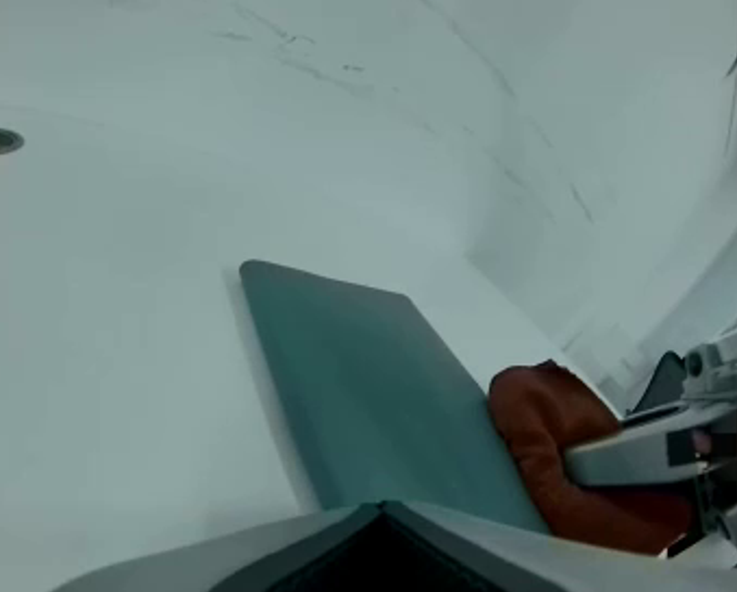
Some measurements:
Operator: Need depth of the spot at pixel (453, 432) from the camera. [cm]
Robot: 17.3
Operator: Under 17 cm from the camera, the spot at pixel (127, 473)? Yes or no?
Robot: Yes
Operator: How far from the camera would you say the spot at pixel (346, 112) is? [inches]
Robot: 16.8
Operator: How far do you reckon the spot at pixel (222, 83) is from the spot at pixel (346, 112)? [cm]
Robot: 16.3
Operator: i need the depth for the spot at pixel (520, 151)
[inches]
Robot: 24.3
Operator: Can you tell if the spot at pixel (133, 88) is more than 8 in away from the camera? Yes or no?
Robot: Yes
